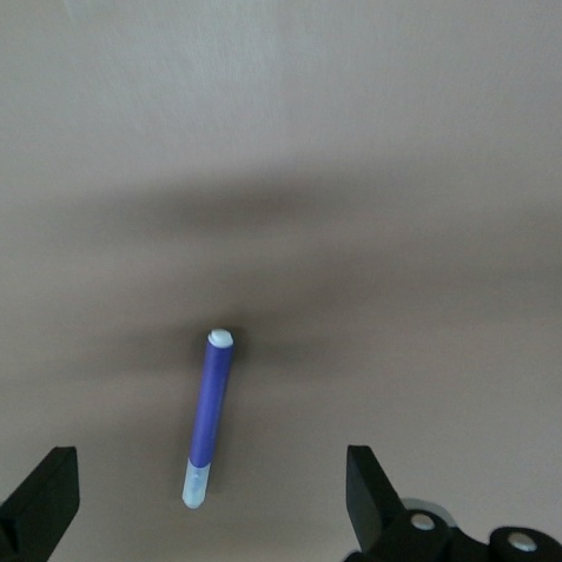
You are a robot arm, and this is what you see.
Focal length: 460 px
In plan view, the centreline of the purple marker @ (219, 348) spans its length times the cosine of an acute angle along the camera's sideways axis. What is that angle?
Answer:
~78°
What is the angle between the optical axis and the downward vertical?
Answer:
~21°
